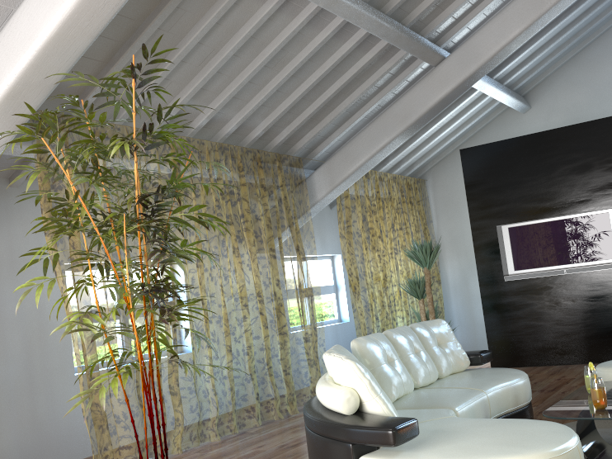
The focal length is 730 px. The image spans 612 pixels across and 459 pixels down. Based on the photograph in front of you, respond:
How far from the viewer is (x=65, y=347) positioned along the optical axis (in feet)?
19.4

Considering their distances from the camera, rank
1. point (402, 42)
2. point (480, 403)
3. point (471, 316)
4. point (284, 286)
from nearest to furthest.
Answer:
point (480, 403)
point (402, 42)
point (471, 316)
point (284, 286)

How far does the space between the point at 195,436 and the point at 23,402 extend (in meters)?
3.77

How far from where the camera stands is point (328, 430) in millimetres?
3391

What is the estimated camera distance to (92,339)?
3.46 meters

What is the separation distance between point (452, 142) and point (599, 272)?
3.16 meters

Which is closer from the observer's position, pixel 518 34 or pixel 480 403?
pixel 480 403

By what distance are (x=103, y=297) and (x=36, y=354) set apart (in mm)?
3865

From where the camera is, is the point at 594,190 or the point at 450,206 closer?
the point at 594,190

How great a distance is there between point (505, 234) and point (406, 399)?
4.43 m

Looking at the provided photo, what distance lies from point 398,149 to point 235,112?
3.46 m

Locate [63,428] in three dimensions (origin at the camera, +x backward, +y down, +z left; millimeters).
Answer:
(-5767, 1590, 1939)

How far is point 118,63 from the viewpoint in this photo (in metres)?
5.08

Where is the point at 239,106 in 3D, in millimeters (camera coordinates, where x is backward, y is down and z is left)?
(-6560, -1108, 598)

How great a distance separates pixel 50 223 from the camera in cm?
359

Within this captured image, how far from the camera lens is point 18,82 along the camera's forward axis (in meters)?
3.95

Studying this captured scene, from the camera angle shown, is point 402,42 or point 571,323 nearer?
point 402,42

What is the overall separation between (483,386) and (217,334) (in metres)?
6.06

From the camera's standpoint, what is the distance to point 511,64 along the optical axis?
349 inches

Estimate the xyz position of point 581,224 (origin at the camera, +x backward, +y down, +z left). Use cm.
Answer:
(-804, -5, -299)

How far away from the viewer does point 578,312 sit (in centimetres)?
810

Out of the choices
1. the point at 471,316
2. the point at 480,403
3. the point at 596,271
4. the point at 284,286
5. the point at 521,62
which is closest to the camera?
the point at 480,403

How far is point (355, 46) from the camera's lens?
658 cm
